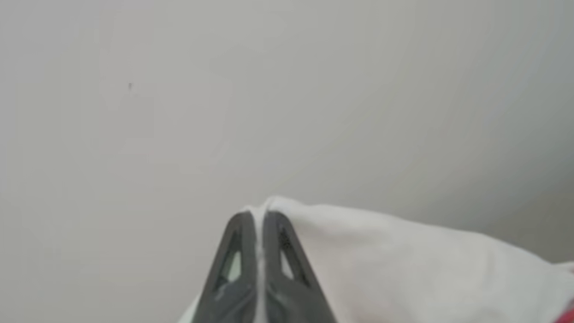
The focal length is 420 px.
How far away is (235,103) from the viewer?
0.479 meters

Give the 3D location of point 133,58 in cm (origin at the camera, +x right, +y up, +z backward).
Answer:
(-15.9, 10.6, -42.9)

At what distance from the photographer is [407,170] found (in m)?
0.585

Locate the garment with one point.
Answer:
(426,310)

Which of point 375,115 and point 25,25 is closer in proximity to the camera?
point 25,25

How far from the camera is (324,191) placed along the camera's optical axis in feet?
1.882

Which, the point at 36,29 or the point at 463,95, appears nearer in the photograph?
the point at 36,29

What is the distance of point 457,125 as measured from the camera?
22.02 inches

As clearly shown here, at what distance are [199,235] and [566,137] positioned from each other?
52.7 centimetres

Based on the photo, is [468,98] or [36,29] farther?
[468,98]

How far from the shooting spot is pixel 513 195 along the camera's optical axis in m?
0.652

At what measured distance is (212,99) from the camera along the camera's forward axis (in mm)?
472

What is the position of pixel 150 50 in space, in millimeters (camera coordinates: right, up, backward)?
(-140, 113, -428)

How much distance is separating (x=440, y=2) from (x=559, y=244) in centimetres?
31.6

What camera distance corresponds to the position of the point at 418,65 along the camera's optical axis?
1.642 feet

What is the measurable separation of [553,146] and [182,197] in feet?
1.704

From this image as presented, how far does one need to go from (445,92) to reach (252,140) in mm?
242

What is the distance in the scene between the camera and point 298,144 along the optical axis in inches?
20.71
